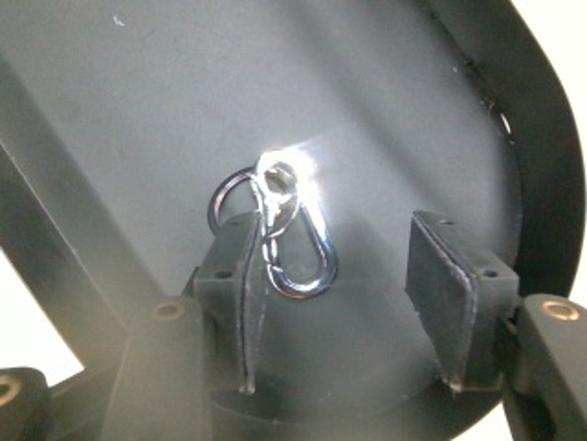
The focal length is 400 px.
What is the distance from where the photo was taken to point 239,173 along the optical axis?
0.453ft

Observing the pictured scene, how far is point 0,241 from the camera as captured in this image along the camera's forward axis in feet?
0.353

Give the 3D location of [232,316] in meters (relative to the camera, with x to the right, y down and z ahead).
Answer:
(-0.011, 0.018, 0.074)

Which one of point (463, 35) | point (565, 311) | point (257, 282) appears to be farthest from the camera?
point (463, 35)

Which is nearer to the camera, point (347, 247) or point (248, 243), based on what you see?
point (248, 243)

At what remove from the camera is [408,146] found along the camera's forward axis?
140 millimetres

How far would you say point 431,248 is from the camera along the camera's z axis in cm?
9.0

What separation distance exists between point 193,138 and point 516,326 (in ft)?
0.364

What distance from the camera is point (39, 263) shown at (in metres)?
0.117

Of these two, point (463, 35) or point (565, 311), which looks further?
point (463, 35)

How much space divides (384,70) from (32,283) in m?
0.128

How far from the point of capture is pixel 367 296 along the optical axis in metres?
0.137

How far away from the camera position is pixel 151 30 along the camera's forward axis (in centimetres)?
13.9

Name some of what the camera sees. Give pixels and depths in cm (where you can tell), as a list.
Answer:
- key ring (224,192)
- shiny metal carabiner (296,247): 13.7 cm

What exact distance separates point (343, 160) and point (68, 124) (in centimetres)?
9.5

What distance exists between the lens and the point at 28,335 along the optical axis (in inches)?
5.23

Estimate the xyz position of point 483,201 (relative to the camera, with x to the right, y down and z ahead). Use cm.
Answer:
(6.7, -0.7, 13.8)

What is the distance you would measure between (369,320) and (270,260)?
0.131ft
